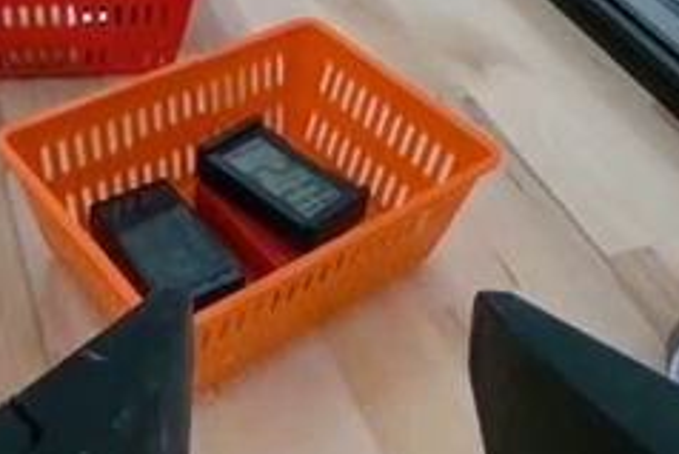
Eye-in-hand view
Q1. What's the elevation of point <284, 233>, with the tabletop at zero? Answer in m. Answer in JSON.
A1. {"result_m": 0.026}

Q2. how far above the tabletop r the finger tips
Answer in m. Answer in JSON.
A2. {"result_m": 0.187}

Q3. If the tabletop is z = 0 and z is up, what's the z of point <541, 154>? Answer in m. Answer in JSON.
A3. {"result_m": 0.000}

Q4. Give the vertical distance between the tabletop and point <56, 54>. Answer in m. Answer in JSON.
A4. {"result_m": 0.016}

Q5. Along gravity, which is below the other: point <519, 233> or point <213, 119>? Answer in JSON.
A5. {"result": "point <519, 233>"}

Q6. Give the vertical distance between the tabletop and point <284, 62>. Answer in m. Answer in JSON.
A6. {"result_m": 0.043}

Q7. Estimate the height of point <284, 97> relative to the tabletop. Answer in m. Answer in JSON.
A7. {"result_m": 0.027}

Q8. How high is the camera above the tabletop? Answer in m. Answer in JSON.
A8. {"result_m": 0.272}

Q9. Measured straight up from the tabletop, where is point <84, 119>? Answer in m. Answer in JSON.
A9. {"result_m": 0.052}

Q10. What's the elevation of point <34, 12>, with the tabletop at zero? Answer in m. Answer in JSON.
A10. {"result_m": 0.042}

